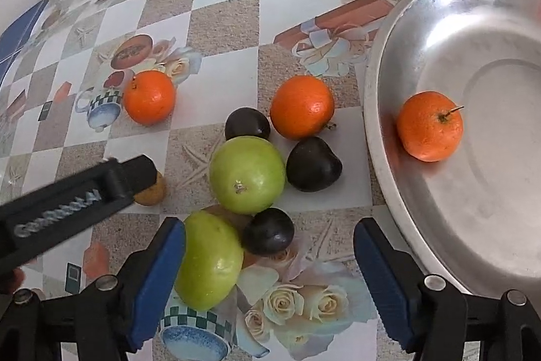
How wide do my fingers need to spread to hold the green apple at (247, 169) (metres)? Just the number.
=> 0.036
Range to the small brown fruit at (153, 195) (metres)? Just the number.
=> 0.179
